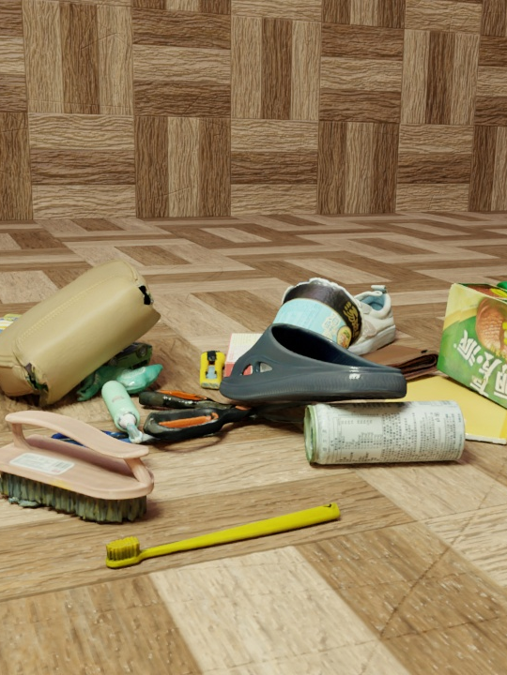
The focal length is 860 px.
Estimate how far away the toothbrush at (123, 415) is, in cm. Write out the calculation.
Edges: (108, 381), (139, 443)
Physical span parallel to the image plane ≈ 7.1 cm
Span in pixels = √((139 − 108)² + (443 − 381)²) = 69 px
Depth = focal length × physical span ÷ span in pixels = 860 × 7.1 ÷ 69 = 88.5 cm
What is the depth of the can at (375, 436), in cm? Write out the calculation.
Edges: (304, 434), (465, 431)
Physical span parallel to the image plane ≈ 15.3 cm
Span in pixels = √((465 − 304)² + (434 − 431)²) = 161 px
Depth = focal length × physical span ÷ span in pixels = 860 × 15.3 ÷ 161 = 81.7 cm
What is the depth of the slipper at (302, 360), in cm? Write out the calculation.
Edges: (219, 388), (406, 380)
Physical span parallel to the image plane ≈ 19.2 cm
Span in pixels = √((406 − 219)² + (388 − 380)²) = 187 px
Depth = focal length × physical span ÷ span in pixels = 860 × 19.2 ÷ 187 = 88.3 cm
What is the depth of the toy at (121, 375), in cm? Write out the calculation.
Edges: (80, 387), (159, 376)
Physical span parallel to the image plane ≈ 9.3 cm
Span in pixels = √((159 − 80)² + (387 − 376)²) = 80 px
Depth = focal length × physical span ÷ span in pixels = 860 × 9.3 ÷ 80 = 100.0 cm
